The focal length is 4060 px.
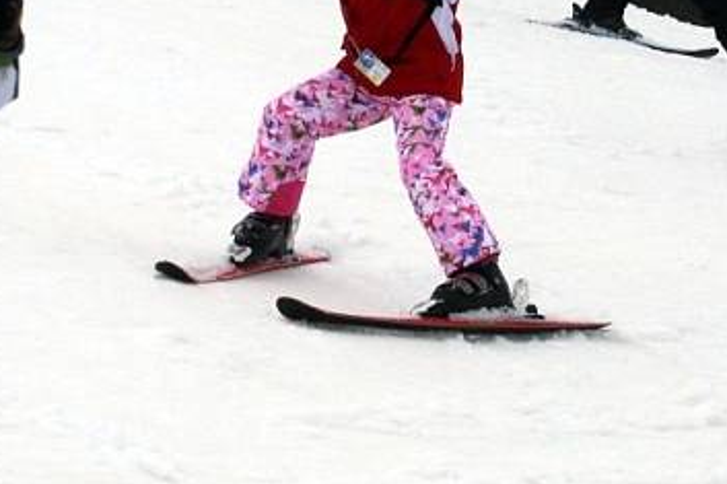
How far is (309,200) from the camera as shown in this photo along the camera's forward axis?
1599cm

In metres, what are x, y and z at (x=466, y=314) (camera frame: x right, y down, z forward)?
(0.33, 0.23, 13.03)

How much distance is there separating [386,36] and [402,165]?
0.45 metres

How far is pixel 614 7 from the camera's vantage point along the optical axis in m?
26.7

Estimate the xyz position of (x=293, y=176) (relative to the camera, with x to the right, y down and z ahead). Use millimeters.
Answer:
(-236, -222, 13711)

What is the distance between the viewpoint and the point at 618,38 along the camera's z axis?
88.0ft

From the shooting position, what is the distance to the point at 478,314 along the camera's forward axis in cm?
1307

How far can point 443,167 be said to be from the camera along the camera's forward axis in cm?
1327

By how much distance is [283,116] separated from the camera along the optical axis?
13613mm

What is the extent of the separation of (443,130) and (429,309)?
0.76 metres

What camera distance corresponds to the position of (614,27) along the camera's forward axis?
1060 inches

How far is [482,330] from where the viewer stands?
13067 millimetres

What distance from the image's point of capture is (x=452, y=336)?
13.0 metres

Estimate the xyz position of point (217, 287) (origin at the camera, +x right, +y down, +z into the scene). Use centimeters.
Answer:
(-48, 15, 1322)
